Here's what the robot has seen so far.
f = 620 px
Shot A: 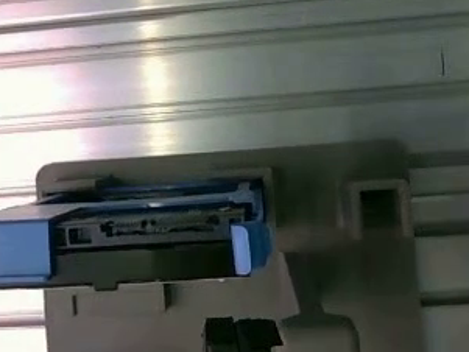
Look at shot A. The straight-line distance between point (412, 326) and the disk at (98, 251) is 21.8cm.
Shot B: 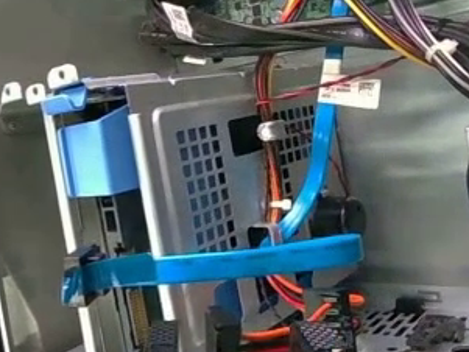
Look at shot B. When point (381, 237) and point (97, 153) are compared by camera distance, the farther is point (381, 237).
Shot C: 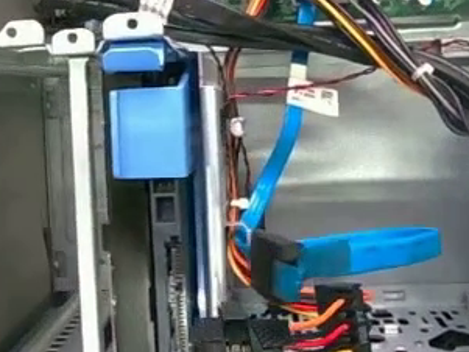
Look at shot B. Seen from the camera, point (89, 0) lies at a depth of 32.4cm.
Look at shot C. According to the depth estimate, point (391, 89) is 33.0cm from the camera.
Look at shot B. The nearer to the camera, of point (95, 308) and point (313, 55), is point (95, 308).
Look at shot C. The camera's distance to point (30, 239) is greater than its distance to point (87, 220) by 11.7cm.
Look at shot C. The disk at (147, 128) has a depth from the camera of 17.7cm.
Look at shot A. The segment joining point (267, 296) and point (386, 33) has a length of 16.9cm.
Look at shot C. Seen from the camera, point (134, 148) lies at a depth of 17.8cm.
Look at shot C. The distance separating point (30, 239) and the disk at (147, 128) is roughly 15.2cm.
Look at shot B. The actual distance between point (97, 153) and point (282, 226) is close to 9.2cm.
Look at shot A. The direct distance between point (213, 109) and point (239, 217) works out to 16.1cm.
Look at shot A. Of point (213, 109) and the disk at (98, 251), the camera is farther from point (213, 109).
